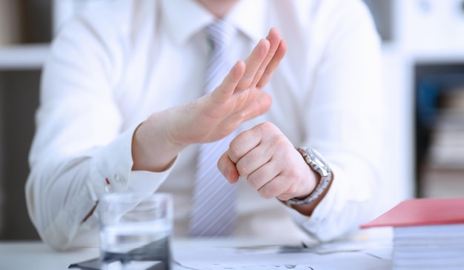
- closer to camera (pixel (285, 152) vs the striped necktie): pixel (285, 152)
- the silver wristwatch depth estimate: 1.083 meters
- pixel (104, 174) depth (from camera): 1.087 meters
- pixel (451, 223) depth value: 0.838 meters
